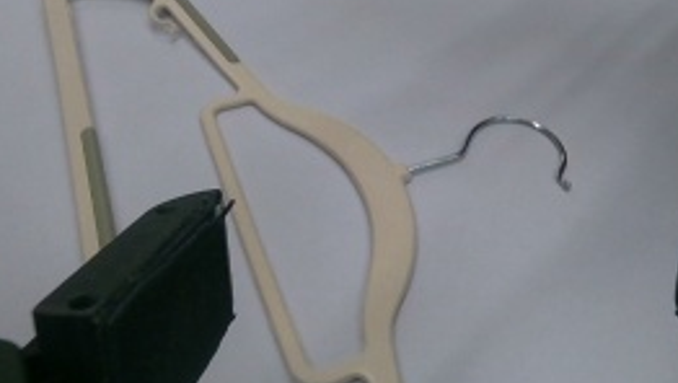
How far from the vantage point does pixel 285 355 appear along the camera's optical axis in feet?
0.64

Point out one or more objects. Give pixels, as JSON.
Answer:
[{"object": "hanger", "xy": [379, 213]}]

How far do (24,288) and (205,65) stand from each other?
0.14 metres

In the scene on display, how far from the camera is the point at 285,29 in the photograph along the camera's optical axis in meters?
0.32

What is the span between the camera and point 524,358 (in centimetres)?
19.2

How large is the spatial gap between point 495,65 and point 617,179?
0.09 meters

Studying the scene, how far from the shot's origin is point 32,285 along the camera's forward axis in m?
0.22

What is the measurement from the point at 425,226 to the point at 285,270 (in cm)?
5.9

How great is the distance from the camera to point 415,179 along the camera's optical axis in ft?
0.81

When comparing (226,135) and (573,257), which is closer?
(573,257)

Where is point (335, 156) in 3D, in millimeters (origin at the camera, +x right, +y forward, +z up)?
(-1, 255, 16)

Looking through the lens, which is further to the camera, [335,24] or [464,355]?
[335,24]

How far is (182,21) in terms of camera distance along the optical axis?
1.050 feet

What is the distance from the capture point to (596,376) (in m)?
0.19

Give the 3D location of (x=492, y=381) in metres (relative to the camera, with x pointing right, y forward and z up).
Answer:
(0.053, 0.187, -0.065)

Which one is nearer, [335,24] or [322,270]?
[322,270]

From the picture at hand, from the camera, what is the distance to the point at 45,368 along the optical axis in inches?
2.68
